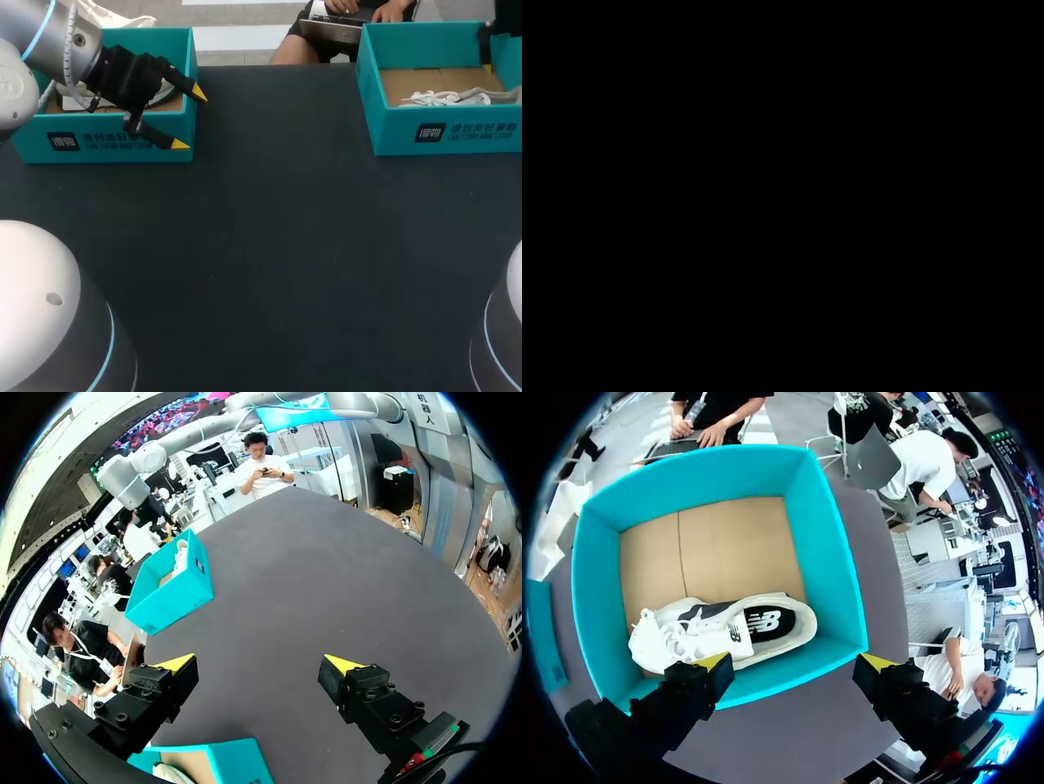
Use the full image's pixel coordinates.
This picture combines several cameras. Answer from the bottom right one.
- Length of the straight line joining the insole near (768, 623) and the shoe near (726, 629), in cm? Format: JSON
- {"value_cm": 8.0}
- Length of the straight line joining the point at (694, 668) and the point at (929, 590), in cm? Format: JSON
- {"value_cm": 191.4}
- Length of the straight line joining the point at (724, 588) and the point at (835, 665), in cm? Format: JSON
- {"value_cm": 20.6}
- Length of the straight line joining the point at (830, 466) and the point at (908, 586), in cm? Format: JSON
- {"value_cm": 153.4}
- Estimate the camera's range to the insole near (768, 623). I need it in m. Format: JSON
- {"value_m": 0.252}
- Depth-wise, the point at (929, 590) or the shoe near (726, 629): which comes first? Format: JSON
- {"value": "shoe near (726, 629)"}
